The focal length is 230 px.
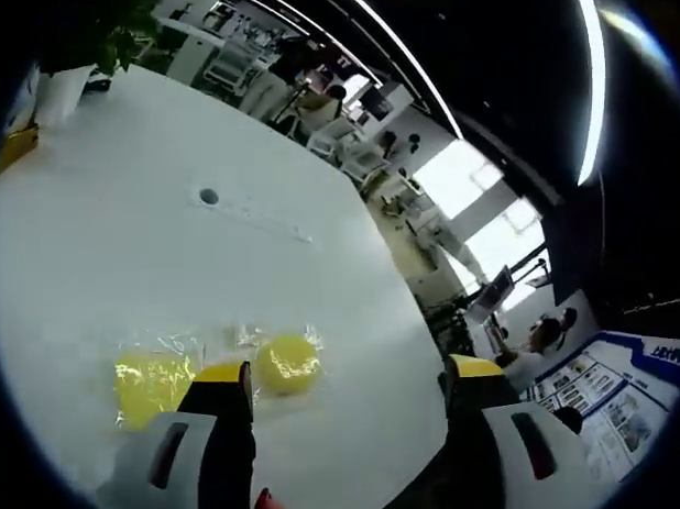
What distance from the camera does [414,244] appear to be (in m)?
4.75

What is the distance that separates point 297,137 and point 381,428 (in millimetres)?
2601

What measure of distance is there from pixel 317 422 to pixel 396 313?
0.42m

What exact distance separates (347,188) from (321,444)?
98.1 cm

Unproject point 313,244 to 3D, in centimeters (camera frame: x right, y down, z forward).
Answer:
(-6.4, -2.3, 54.9)

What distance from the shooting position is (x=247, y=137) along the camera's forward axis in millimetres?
640

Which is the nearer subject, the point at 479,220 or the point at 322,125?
the point at 322,125

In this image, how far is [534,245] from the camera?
341.5 centimetres

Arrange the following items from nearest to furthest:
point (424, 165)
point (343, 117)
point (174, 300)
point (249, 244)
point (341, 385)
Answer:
point (174, 300)
point (341, 385)
point (249, 244)
point (343, 117)
point (424, 165)

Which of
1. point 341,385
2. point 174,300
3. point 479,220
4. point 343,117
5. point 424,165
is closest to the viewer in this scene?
point 174,300

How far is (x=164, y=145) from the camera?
35.1 centimetres

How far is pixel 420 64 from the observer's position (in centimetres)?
300.6

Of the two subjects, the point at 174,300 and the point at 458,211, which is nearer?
the point at 174,300

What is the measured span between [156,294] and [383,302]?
53.7 cm

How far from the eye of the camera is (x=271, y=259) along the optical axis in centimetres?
41.5

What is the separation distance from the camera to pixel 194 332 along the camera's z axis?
232mm

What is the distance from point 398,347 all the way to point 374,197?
4243mm

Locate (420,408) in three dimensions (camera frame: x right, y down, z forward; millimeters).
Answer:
(188, 365, 438)

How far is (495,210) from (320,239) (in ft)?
16.02

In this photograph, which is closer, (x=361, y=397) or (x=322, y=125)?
(x=361, y=397)

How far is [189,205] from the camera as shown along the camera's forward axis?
33.8 cm

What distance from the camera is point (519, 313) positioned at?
3258mm

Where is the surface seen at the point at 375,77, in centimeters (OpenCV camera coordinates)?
(103.3, -533.8, 546.7)
